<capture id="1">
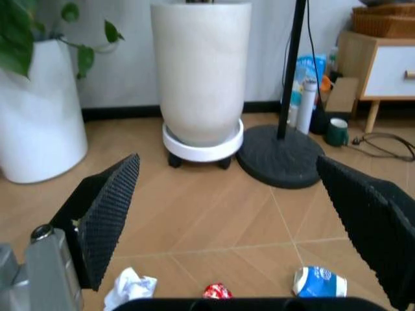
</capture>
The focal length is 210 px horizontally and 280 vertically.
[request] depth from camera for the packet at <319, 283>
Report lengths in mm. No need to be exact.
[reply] 523 mm
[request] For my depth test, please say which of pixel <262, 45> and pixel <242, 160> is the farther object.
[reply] Pixel <262, 45>
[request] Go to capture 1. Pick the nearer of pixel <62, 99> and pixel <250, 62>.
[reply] Pixel <62, 99>
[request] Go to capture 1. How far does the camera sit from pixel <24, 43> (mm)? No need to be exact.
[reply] 612 mm
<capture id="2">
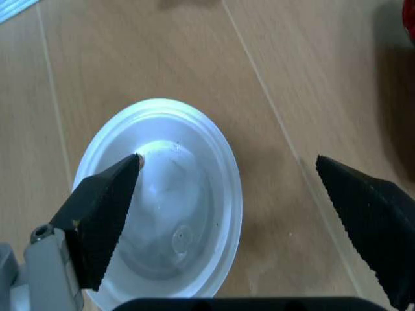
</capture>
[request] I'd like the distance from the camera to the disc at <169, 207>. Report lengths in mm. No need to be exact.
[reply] 138 mm
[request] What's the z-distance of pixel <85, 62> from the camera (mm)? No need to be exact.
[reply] 151 mm
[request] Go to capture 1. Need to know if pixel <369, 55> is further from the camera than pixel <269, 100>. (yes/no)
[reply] No
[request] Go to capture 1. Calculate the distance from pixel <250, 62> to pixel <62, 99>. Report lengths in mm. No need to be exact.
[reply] 979 mm
